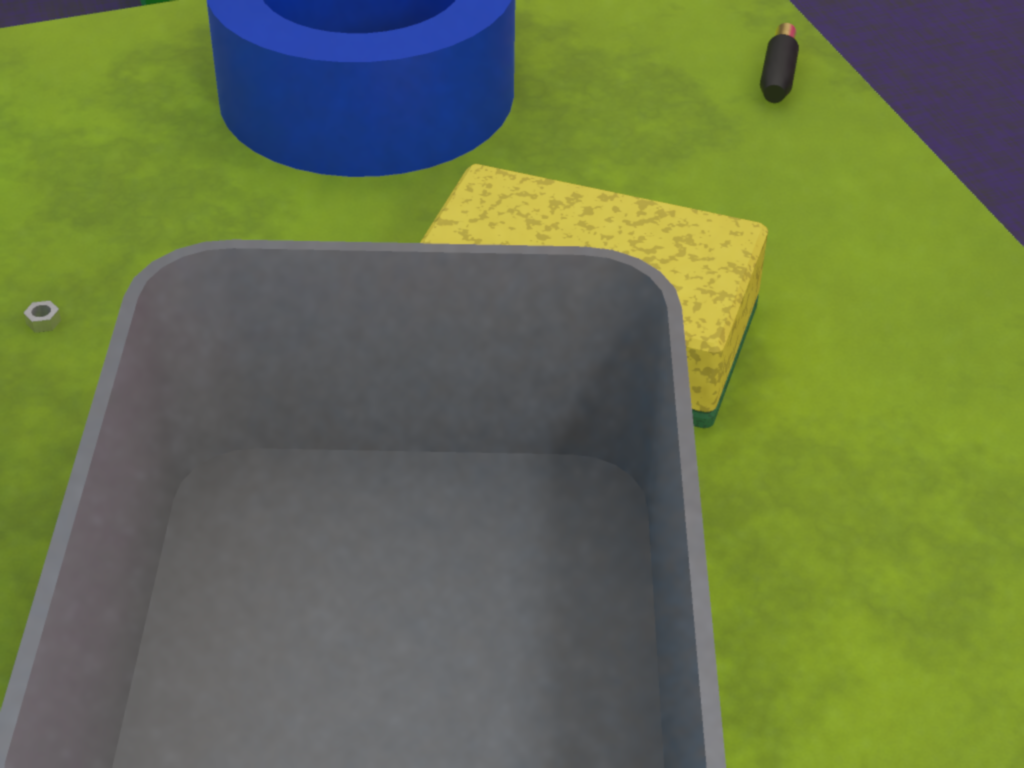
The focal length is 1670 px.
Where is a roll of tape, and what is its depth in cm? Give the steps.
Position in the image: (363, 80)
Edges: (217, 88), (513, 88)
Size in pixels = 513 - 217 = 296 px
Physical size ≈ 11.0 cm
Distance = focal length · physical size / size in pixels = 1670 · 11.0 / 296 = 62.1 cm
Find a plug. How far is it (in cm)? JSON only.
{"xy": [780, 64], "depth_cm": 64.7}
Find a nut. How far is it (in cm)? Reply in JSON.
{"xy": [42, 316], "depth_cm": 54.8}
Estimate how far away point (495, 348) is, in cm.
47.1
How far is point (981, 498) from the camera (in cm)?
49.2
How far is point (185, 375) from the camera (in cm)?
47.0
